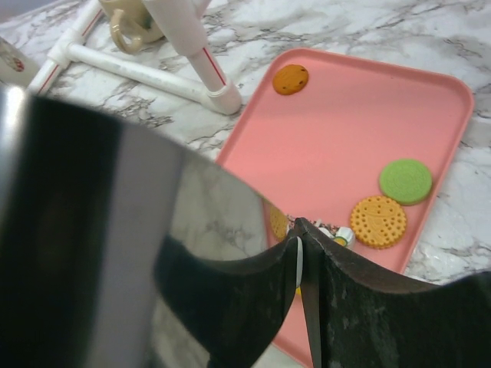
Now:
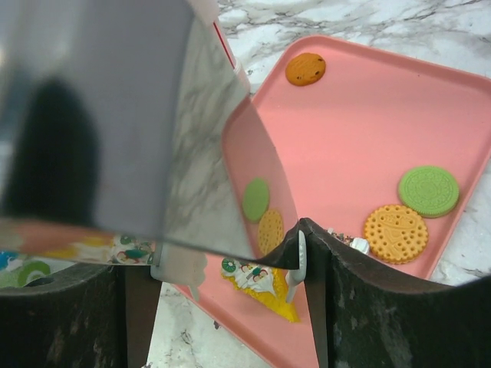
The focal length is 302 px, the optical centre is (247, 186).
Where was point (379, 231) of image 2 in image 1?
[363, 220]
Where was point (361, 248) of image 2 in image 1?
[346, 235]
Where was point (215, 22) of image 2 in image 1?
[205, 47]
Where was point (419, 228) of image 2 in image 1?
[398, 215]
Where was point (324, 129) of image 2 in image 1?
[311, 133]
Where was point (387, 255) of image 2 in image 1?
[372, 241]
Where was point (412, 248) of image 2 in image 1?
[393, 233]
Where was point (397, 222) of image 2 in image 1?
[378, 211]
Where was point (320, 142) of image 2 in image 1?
[307, 145]
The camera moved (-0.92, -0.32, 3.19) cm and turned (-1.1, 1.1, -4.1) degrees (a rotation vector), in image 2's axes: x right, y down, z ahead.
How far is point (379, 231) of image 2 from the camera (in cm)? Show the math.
Match in image 1: (363, 220)
Lens distortion: small
With the camera's turn undone = (363, 220) rotated by (1.1, -1.1, 4.1) degrees = (354, 222)
Shift in x = 354 - 379 = -25 px
Pixels from centre = 354 - 247 = 107 px
Depth = (focal length · move right - pixels from centre · move ahead) / shift = (302 · (-0.92) - 107 · 3.19) / (-25) = (-277.84 - 341.33) / (-25) = -619.17 / (-25) = 24.8 cm
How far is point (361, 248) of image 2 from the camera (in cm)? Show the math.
Match in image 1: (346, 235)
Lens distortion: small
With the camera's turn undone = (346, 235) rotated by (1.1, -1.1, 4.1) degrees = (336, 235)
Shift in x = 336 - 361 = -25 px
Pixels from centre = 336 - 247 = 89 px
Depth = (focal length · move right - pixels from centre · move ahead) / shift = (302 · (-0.92) - 89 · 3.19) / (-25) = (-277.84 - 283.91) / (-25) = -561.75 / (-25) = 22.5 cm
